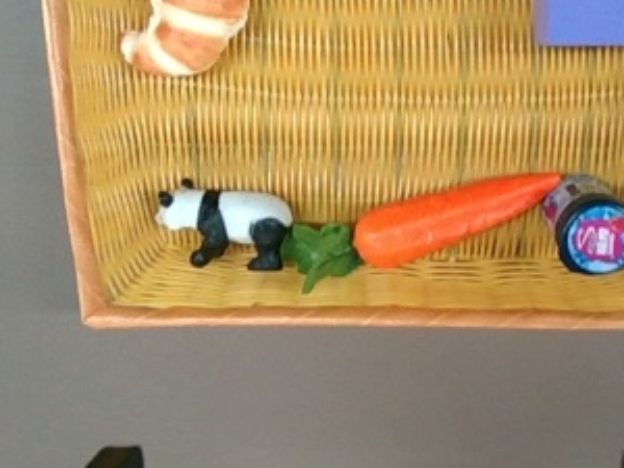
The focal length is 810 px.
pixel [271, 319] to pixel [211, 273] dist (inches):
2.5
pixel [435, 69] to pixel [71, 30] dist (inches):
9.1
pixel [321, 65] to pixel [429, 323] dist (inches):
7.3
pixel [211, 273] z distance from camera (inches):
22.3
